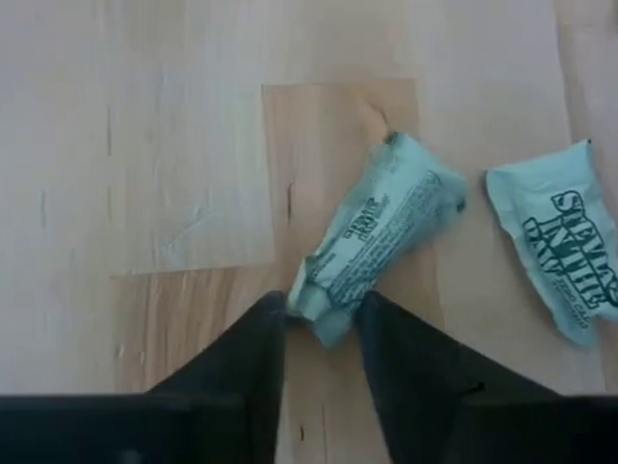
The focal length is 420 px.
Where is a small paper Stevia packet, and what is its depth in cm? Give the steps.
Position in the image: (543, 188)
Edges: (536, 159), (593, 318)
Span in pixels = √((593 − 536)² + (318 − 159)²) = 169 px
Physical span ≈ 4.2 cm
Depth = focal length × physical span ÷ span in pixels = 420 × 4.2 ÷ 169 = 10.4 cm
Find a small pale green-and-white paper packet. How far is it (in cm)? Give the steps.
Position in the image: (403, 204)
Edges: (292, 314), (437, 159)
Span in pixels = √((437 − 292)² + (314 − 159)²) = 212 px
Physical span ≈ 5.4 cm
Depth = focal length × physical span ÷ span in pixels = 420 × 5.4 ÷ 212 = 10.7 cm
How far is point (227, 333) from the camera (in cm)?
8.0
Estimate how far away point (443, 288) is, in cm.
11.0
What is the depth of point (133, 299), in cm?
10.5
